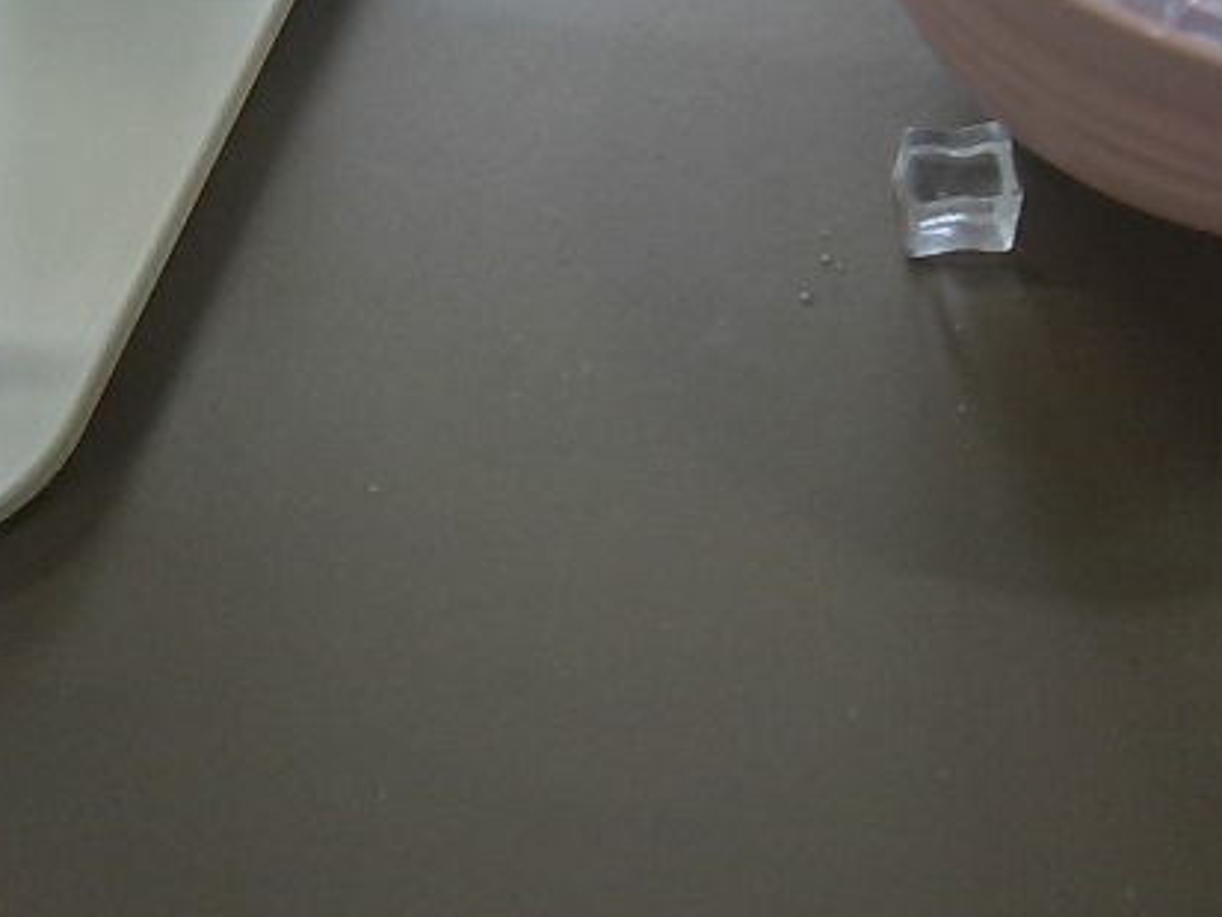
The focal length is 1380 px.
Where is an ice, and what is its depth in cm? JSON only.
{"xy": [954, 178], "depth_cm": 30.9}
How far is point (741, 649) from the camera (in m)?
0.254
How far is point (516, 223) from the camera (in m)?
0.309
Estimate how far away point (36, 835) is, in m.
0.240
